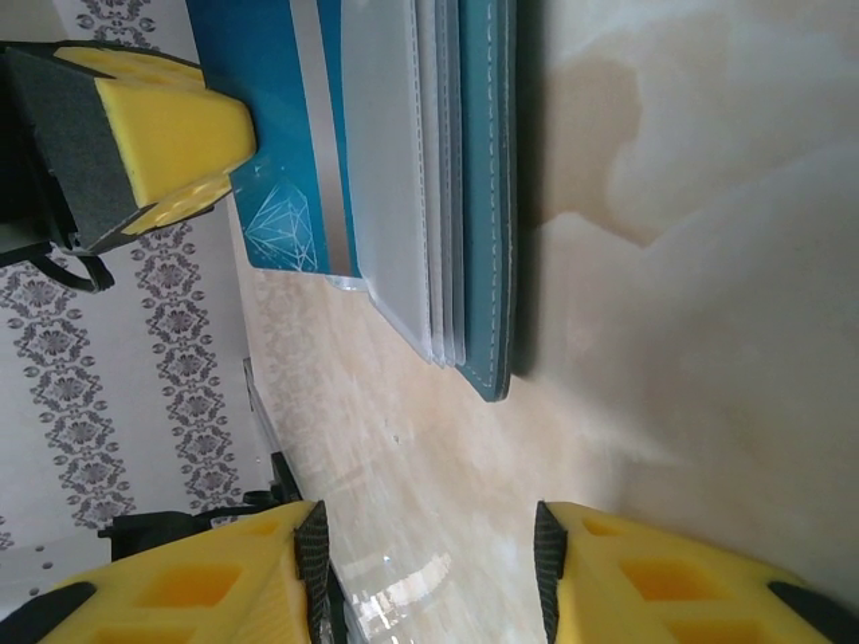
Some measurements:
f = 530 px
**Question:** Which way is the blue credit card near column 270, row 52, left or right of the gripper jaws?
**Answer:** left

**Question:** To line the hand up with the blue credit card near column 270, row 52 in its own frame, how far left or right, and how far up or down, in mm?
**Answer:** 43 to the left / 78 up

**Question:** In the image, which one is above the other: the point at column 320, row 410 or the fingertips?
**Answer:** the point at column 320, row 410

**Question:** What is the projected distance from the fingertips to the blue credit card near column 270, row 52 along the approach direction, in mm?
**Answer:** 91

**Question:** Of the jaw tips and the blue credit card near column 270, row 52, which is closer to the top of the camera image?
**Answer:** the blue credit card near column 270, row 52

